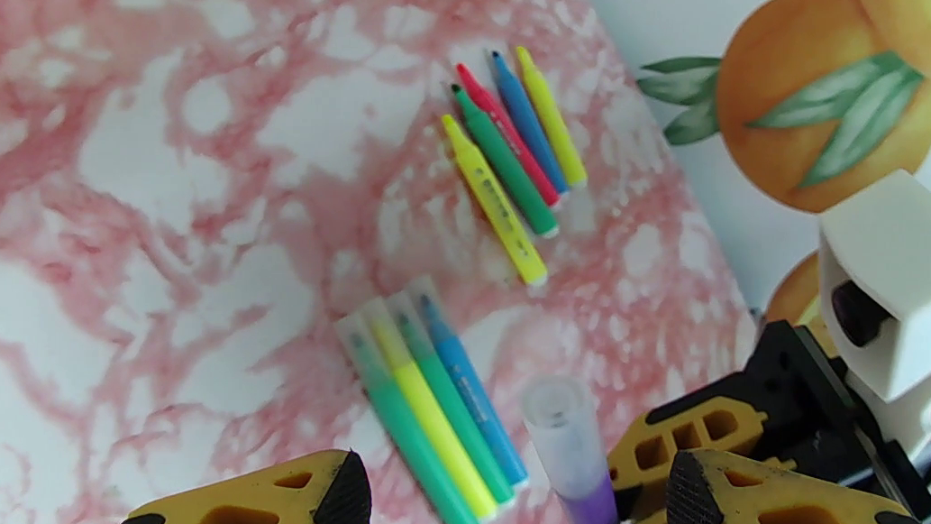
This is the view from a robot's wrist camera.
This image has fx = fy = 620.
If this image had been mistakenly mirrored left-to-right, on which side of the pen cap at pixel (561,422) would the teal-green plastic marker at pixel (388,402) appear, right or left?
right
Seen from the reverse side of a transparent slide of this photo, which side of the pen cap at pixel (561,422) is the teal-green plastic marker at pixel (388,402) on: right or left?
right
Under the convention that brightness falls off with distance from the lens in a depth image, which object shows up more brightly, the green marker at pixel (488,140) or the teal-green plastic marker at pixel (388,402)?
the teal-green plastic marker
